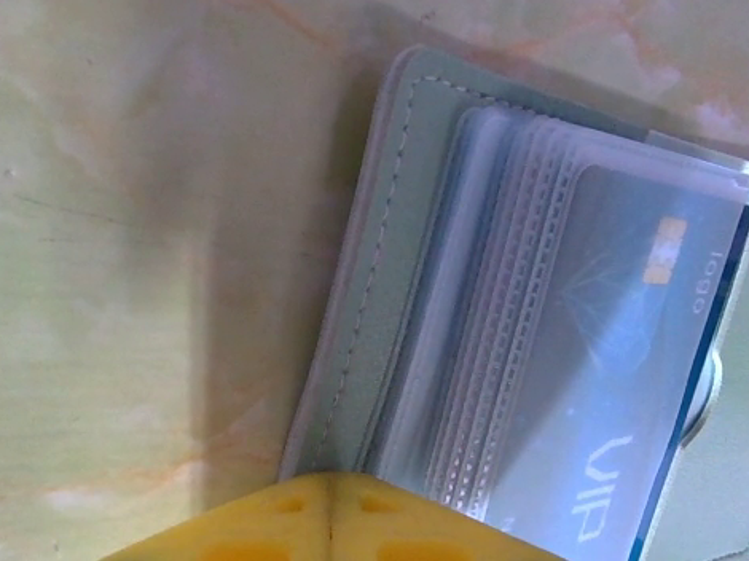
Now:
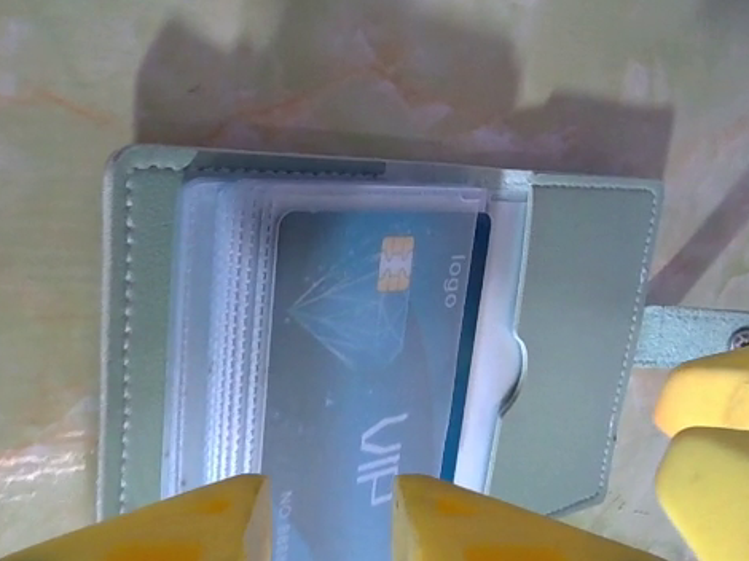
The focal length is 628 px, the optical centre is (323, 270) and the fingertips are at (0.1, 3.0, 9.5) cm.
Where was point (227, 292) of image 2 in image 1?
[499, 257]
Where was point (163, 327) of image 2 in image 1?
[406, 291]
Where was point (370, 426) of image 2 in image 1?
[598, 446]
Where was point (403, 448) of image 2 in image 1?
[619, 478]
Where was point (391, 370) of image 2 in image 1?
[631, 380]
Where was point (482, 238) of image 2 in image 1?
[741, 235]
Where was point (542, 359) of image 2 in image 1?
[733, 385]
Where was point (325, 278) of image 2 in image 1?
[603, 256]
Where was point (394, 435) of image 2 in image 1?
[615, 461]
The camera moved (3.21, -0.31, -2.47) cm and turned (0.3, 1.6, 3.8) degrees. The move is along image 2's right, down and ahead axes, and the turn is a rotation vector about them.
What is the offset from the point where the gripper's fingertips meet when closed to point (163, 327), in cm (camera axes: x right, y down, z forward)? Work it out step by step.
Match in image 1: (406, 291)
Lens distortion: small
With the camera's turn undone = (406, 291) rotated by (-0.3, -1.6, -3.8) degrees = (390, 289)
Disparity in x = 390 - 163 = 227 px
Pixels from centre = 390 - 323 = 67 px
Depth = (focal length × move right - pixels from centre × move ahead) / disparity = (628 × 3.21 - 67 × (-2.47)) / 227 = (2015.88 - (-165.49)) / 227 = 2181.37 / 227 = 9.6 cm
Right of the camera = (x - centre x) × depth / focal length = (163 - 323) × 9.6 / 628 = -2.4 cm
Down from the camera = (y - centre y) × depth / focal length = (327 - 270) × 9.6 / 628 = 0.9 cm
From the fingertips = (right, down, depth) - fingertips = (-2.4, 0.9, 9.6) - (0.1, 3.0, 9.5) = (-2.5, -2.1, 0.1) cm
Would closing now pinch that exact spot? maybe
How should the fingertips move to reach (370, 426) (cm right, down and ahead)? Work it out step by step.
Match in image 1: (598, 446)
Lens distortion: small
With the camera's turn undone = (598, 446) rotated by (-0.3, -1.6, -3.8) degrees = (589, 430)
Disparity in x = 589 - 370 = 219 px
Pixels from centre = 589 - 323 = 266 px
Depth = (focal length × move right - pixels from centre × move ahead) / disparity = (628 × 3.21 - 266 × (-2.47)) / 219 = (2015.88 - (-657.02)) / 219 = 2672.9 / 219 = 12.2 cm
Right of the camera = (x - centre x) × depth / focal length = (370 - 323) × 12.2 / 628 = 0.9 cm
Down from the camera = (y - centre y) × depth / focal length = (426 - 270) × 12.2 / 628 = 3.0 cm
From the fingertips = (right, down, depth) - fingertips = (0.9, 3.0, 12.2) - (0.1, 3.0, 9.5) = (0.8, 0.0, 2.7) cm
Would closing now pinch that exact spot? no
